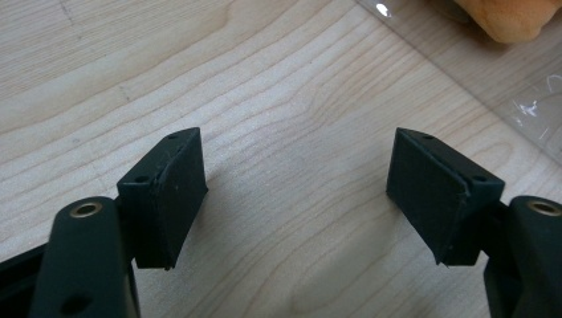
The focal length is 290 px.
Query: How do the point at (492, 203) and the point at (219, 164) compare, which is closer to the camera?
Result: That's the point at (492, 203).
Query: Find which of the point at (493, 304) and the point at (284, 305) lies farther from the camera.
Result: That's the point at (284, 305).
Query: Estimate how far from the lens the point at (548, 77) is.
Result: The camera is 129mm from the point at (548, 77).
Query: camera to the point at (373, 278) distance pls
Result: Around 91mm.
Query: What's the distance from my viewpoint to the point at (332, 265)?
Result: I'd estimate 93mm.
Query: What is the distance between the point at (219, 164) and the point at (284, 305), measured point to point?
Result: My estimate is 53mm.
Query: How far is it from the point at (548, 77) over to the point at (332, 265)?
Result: They're about 132mm apart.
